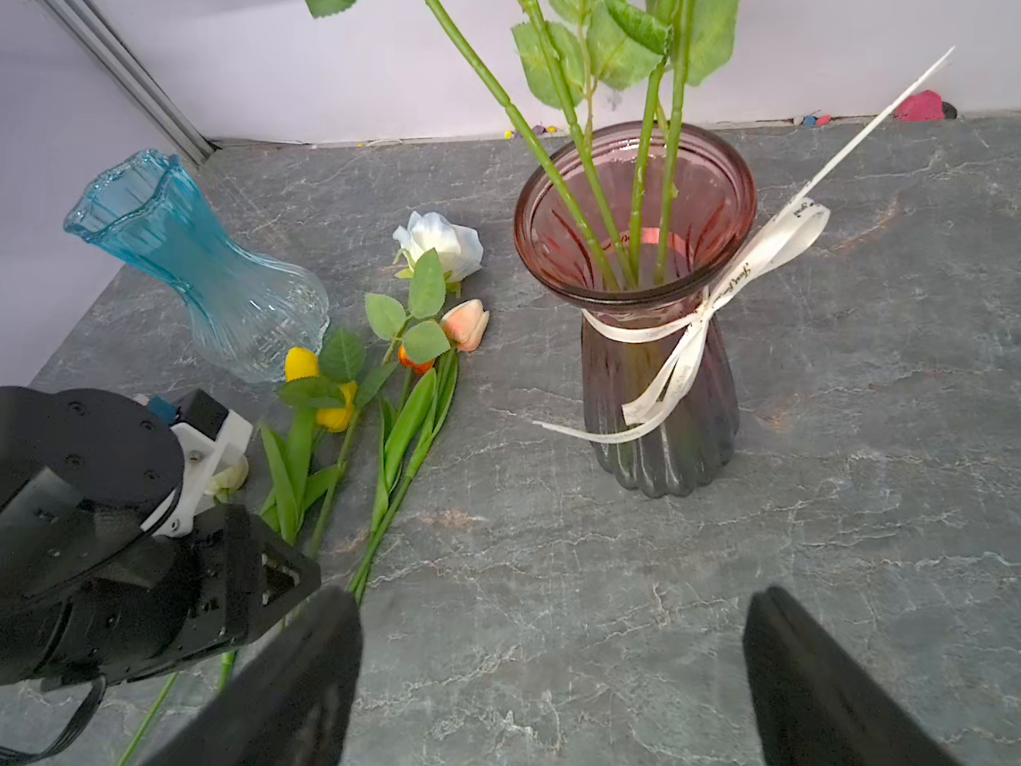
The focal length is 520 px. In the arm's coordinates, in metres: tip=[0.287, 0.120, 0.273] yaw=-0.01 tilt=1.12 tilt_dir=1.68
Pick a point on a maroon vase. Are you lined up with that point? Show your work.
Maroon vase: at (669, 462)
Where the gripper would land, going straight down: (655, 705)
Gap right in the image ≈ 0.025 m
Gap up in the image ≈ 0.111 m
Image right, in the arm's axes = (cos(yaw), sin(yaw)) = (cos(-0.01), sin(-0.01)) = (1.000, -0.010)
Image up, in the arm's axes = (-sin(yaw), cos(yaw)) = (0.010, 1.000)
Move = gap right × image right + gap up × image up = 0.025 × (1.000, -0.010) + 0.111 × (0.010, 1.000) = (0.026, 0.111) m
Goal = tip + move = (0.287, 0.120) + (0.026, 0.111) = (0.313, 0.231) m
Length of the move = √(0.026² + 0.111²) = 0.114 m
Lined up (within 0.02 m)? 0.114 ≥ 0.02, so no
